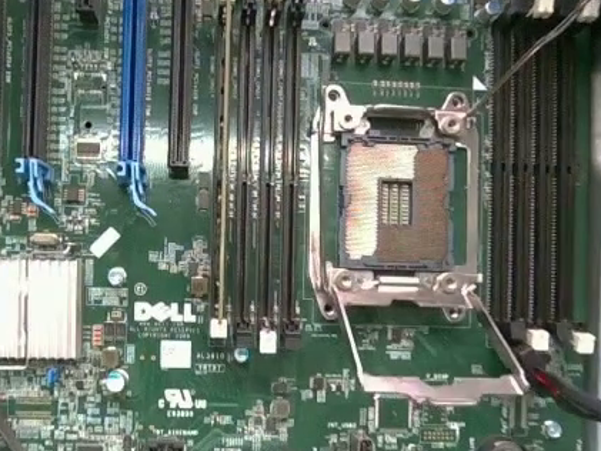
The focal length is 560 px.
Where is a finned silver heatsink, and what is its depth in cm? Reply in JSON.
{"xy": [27, 308], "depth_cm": 23.1}
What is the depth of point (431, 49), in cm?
24.5
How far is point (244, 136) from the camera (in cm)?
24.4
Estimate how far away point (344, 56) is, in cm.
24.6
